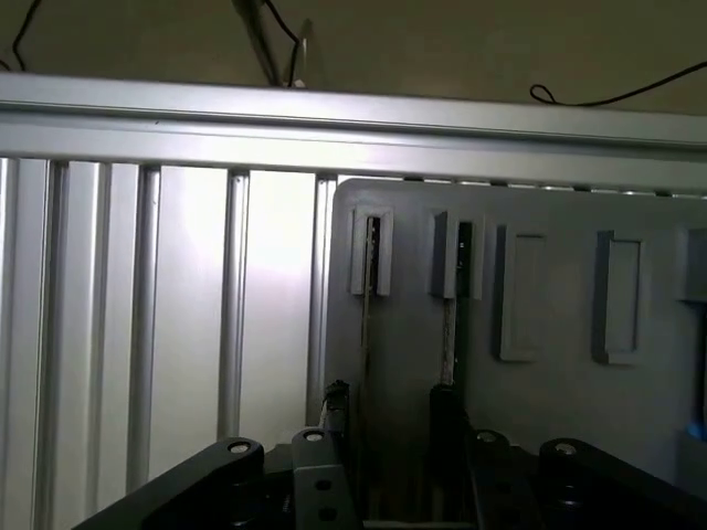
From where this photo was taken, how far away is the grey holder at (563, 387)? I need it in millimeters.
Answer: ~191 millimeters
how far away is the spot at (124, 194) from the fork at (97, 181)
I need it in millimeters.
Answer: not in the image
